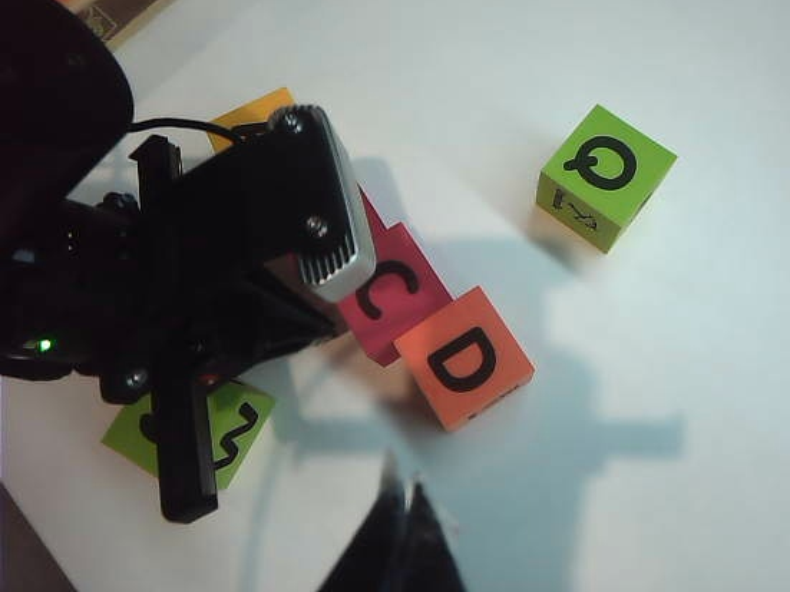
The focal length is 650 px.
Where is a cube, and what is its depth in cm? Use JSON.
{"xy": [607, 169], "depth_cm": 34.0}
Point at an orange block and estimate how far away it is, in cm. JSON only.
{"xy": [466, 361], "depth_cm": 31.4}
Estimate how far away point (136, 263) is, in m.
0.233
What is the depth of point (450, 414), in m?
0.307
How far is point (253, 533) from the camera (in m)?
0.342
